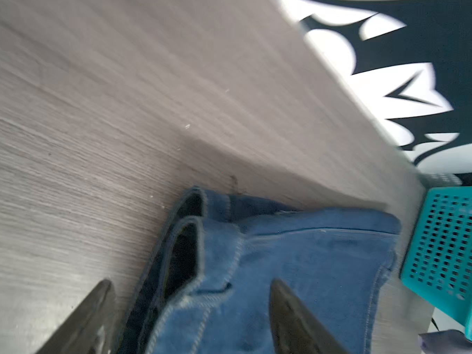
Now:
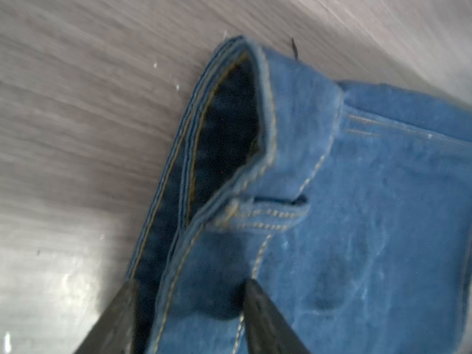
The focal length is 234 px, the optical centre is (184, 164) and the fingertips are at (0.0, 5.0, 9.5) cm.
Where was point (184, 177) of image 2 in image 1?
[163, 265]
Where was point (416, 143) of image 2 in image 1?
[315, 234]
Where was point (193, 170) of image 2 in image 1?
[169, 264]
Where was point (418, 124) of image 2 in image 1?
[312, 227]
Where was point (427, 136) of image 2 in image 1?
[321, 231]
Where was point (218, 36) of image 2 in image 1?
[188, 177]
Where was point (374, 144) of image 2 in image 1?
[276, 246]
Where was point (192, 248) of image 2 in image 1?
[164, 322]
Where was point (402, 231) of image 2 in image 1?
[315, 291]
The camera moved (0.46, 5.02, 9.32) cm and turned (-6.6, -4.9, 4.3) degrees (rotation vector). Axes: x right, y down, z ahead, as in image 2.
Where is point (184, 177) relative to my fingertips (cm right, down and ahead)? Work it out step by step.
Match in image 1: (163, 265)
Lens distortion: small, but non-square pixels can throw off triangulation
Depth by eye ≈ 12.6 cm
Right of the camera = (x - centre x) * depth / focal length = (184 - 184) * 12.6 / 234 = 0.0 cm
Down from the camera = (y - centre y) * depth / focal length = (177 - 164) * 12.6 / 234 = 0.7 cm
Offset = (right, down, depth) - fingertips = (0.0, 0.7, 12.6) - (0.0, 5.0, 9.5) = (0.0, -4.3, 3.1) cm
Between the fingers? no
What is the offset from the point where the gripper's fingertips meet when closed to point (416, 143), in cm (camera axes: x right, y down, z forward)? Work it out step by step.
Match in image 1: (315, 234)
Lens distortion: small
With the camera's turn undone = (315, 234) rotated by (6.6, 4.9, -4.3) degrees = (343, 198)
Parallax in x = 343 - 416 = -73 px
Pixels from centre = 343 - 184 = 159 px
Depth = (focal length * move right - pixels from centre * move ahead) / parallax = (234 * 0.46 - 159 * 9.32) / (-73) = (107.64 - 1481.88) / (-73) = -1374.24 / (-73) = 18.8 cm
Right of the camera = (x - centre x) * depth / focal length = (416 - 184) * 18.8 / 234 = 18.6 cm
Down from the camera = (y - centre y) * depth / focal length = (143 - 164) * 18.8 / 234 = -1.7 cm
Offset = (right, down, depth) - fingertips = (18.6, -1.7, 18.8) - (0.0, 5.0, 9.5) = (18.6, -6.7, 9.3) cm
Between the fingers? no
